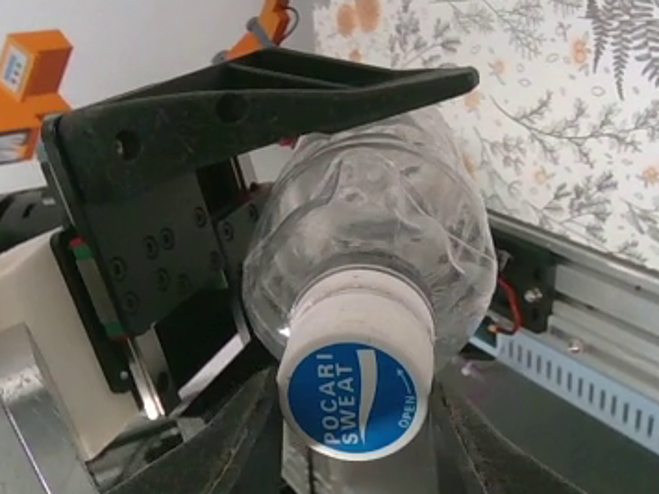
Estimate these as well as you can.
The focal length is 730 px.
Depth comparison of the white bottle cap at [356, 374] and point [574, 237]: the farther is point [574, 237].
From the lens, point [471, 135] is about 0.600 m away.
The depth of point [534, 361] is 0.597 m.
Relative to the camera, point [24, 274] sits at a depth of 0.184 m.
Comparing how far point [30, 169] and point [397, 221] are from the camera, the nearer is point [397, 221].
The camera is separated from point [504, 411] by 0.646 m.
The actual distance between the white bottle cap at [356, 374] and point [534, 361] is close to 0.501 m.
